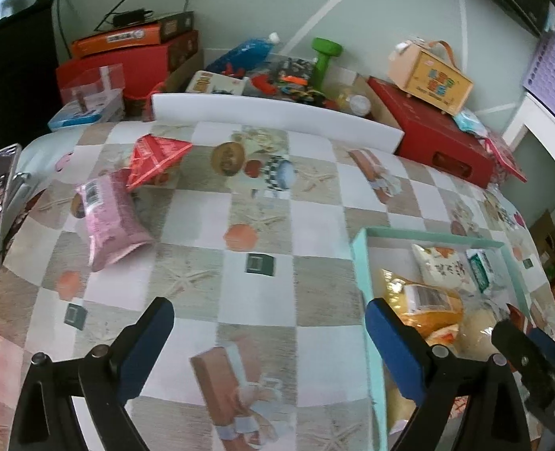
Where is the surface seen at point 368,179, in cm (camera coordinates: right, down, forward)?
(11.8, -5.9, 29.8)

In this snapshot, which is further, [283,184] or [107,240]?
[283,184]

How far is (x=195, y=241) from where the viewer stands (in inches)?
8.32

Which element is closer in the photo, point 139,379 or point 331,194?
point 139,379

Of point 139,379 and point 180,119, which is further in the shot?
point 180,119

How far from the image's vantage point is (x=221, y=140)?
0.284 meters

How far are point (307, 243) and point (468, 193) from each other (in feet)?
1.168

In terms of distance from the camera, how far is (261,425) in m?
0.133

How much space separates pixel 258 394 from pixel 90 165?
12.28 inches

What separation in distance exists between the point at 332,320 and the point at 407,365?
128 mm

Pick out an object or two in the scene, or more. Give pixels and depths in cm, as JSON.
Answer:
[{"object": "red packet", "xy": [154, 158], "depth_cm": 20.1}, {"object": "white foam strip", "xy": [269, 114], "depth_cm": 33.1}, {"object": "pink packet", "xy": [110, 218], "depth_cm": 16.9}, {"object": "yellow carry box", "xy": [428, 78], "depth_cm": 43.4}, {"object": "green dumbbell", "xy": [323, 59], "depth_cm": 47.4}, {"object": "blue bottle", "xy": [245, 53], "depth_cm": 44.0}]

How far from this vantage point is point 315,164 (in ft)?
0.960

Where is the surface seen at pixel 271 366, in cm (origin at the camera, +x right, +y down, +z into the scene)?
(-0.3, 10.6, 16.1)

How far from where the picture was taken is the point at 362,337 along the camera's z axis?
0.609 feet

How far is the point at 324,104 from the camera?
1.523 ft

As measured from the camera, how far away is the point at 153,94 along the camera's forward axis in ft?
0.989

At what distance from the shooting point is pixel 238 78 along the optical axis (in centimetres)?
44.7

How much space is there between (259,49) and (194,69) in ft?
0.509
